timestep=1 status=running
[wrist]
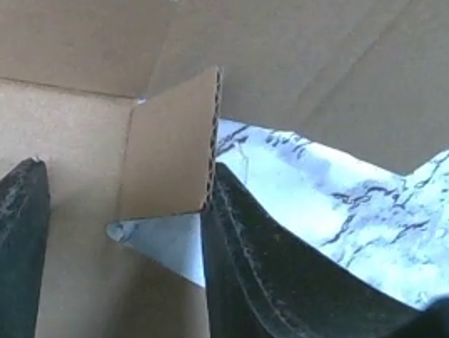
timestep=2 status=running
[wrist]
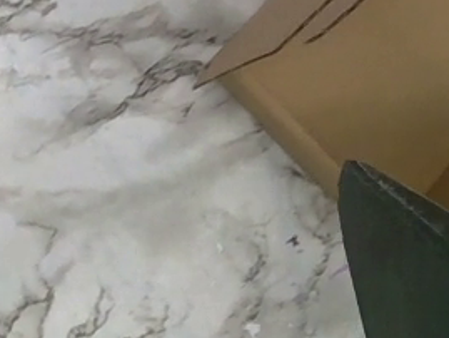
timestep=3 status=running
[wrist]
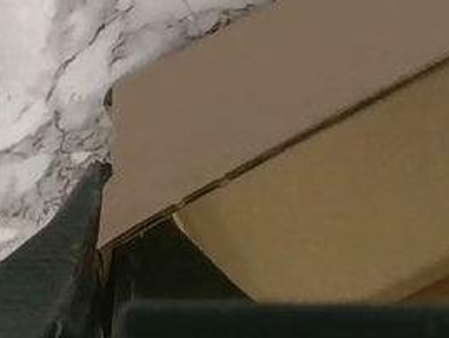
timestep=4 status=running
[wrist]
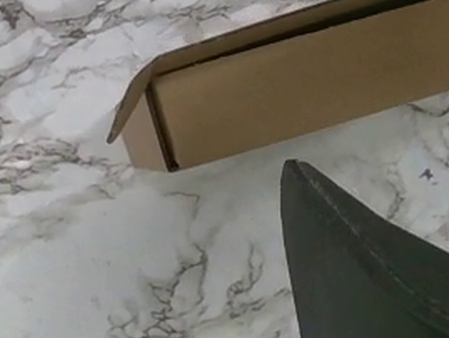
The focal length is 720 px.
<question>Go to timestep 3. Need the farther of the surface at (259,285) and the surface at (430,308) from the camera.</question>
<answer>The surface at (259,285).</answer>
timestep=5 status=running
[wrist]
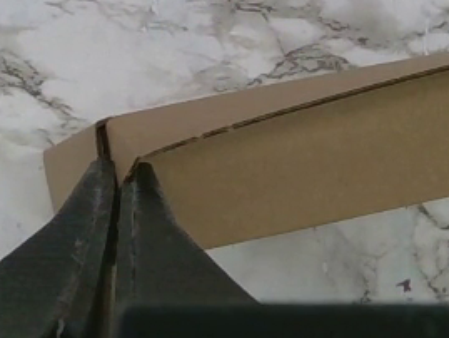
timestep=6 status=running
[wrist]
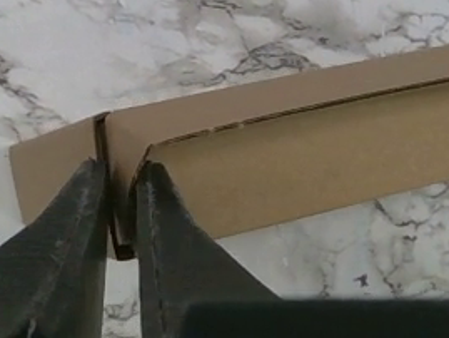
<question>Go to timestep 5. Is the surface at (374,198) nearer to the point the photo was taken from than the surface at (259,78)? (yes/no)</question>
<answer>Yes.</answer>
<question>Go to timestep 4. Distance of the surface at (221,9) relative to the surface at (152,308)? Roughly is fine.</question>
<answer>Around 149mm.</answer>
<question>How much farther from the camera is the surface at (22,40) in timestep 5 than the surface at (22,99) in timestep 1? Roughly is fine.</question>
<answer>125mm.</answer>
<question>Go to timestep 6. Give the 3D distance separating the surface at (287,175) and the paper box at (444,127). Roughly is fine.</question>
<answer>Around 45mm.</answer>
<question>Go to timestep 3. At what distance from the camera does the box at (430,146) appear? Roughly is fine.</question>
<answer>Around 289mm.</answer>
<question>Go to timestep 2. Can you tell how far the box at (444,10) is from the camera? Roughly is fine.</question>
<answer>Around 390mm.</answer>
